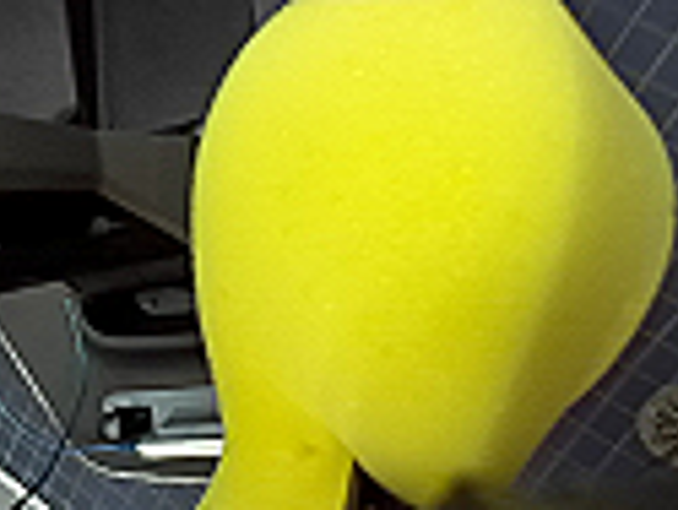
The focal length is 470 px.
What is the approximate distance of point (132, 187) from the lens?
0.25 meters

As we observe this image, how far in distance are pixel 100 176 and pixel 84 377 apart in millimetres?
295

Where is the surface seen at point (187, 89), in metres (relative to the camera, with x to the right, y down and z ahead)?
(-0.145, -0.158, 0.447)

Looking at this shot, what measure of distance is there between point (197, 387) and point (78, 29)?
356mm

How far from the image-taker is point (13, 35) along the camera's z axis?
43.7cm

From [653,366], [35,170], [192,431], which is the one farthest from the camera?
[653,366]

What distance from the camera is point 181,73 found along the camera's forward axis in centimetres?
44.7

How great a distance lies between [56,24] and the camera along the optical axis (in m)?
0.43

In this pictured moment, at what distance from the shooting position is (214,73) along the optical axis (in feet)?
1.45

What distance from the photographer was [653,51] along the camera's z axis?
59.0 centimetres

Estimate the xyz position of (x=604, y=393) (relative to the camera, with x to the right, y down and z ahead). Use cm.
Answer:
(36.6, 19.1, 66.5)

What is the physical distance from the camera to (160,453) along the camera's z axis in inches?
15.80

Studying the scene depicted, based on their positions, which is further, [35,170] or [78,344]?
[78,344]

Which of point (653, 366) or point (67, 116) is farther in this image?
point (653, 366)

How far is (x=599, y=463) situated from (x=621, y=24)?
584 mm

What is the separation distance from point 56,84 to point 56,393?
0.30 metres

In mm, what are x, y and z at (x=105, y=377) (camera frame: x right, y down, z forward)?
(-225, 118, 445)

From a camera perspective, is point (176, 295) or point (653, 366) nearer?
point (176, 295)

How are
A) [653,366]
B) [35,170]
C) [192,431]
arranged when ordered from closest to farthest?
[35,170] < [192,431] < [653,366]

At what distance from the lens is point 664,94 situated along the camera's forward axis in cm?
59.4

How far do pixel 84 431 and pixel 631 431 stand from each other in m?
0.69

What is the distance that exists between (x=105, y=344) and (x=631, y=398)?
2.189ft

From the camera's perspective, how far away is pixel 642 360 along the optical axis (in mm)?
651
